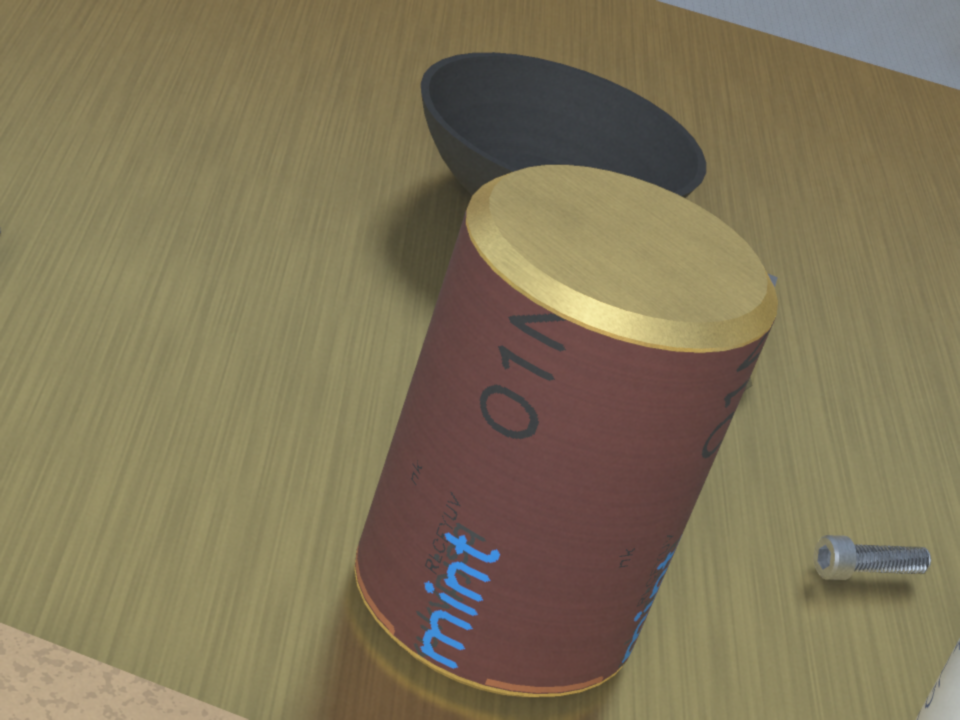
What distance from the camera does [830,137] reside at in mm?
829

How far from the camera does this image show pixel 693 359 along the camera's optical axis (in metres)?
0.422

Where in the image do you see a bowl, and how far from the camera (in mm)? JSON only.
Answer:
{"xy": [550, 123], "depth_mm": 727}

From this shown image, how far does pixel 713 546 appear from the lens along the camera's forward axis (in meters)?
0.552

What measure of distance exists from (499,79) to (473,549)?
30.7cm

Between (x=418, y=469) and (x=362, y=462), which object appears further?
(x=362, y=462)

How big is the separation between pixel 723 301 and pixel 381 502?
0.100 metres

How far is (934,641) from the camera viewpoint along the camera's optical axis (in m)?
0.544

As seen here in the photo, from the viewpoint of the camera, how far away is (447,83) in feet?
2.299

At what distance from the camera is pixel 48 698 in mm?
372

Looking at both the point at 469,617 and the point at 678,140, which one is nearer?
the point at 469,617

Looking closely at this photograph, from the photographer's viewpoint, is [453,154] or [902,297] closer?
[453,154]

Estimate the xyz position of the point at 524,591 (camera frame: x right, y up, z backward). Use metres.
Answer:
(0.010, -0.053, -0.452)

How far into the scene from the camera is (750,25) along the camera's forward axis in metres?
3.639

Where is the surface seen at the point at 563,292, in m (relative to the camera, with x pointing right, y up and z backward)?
(0.018, 0.014, -0.418)

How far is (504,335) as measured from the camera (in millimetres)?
427

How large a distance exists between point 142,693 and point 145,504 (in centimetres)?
12.1

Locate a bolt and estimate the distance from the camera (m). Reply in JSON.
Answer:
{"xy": [866, 558], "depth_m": 0.553}

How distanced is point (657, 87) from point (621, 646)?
1.282 ft
